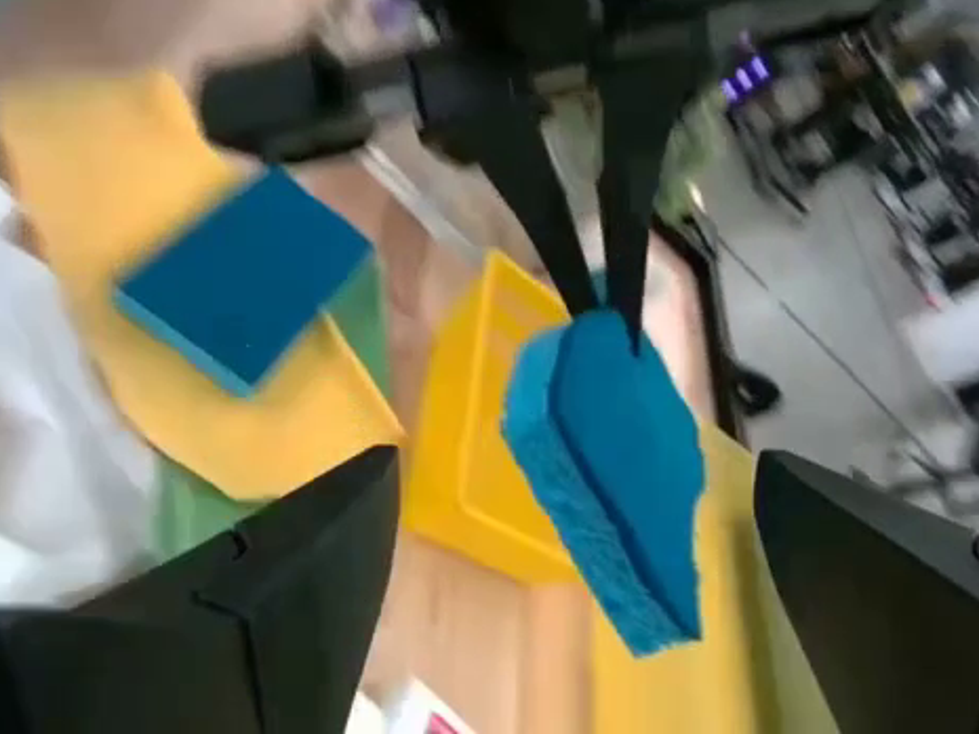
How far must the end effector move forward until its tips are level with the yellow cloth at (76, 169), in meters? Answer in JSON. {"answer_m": 0.180}
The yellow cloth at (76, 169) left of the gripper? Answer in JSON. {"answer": true}
